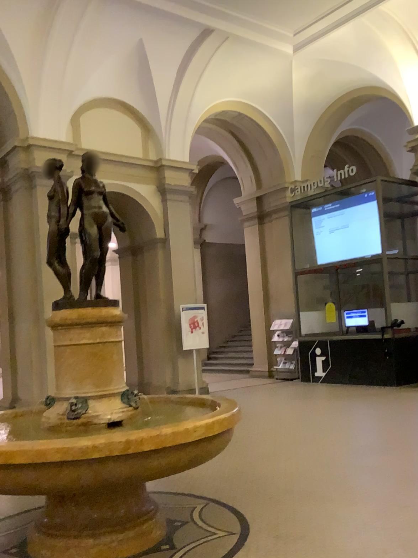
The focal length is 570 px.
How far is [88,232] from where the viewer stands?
12.3 feet

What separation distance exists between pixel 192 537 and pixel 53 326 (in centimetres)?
159

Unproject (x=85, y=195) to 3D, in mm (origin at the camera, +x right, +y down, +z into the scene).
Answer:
(-814, -550, 3768)

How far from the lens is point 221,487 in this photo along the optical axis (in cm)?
445

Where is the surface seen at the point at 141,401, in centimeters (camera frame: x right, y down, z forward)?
(-48, 87, 404)

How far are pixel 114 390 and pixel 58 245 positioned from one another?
1.02m

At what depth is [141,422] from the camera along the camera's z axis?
3324 millimetres

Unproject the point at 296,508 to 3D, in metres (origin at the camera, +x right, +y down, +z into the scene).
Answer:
(0.61, 1.59, 3.88)

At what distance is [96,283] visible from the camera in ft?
12.4

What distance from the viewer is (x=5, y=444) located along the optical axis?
2876 millimetres

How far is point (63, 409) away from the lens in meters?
3.51

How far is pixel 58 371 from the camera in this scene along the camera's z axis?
3.59m

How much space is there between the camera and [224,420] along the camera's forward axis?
3391 mm

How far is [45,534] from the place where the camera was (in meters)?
3.38
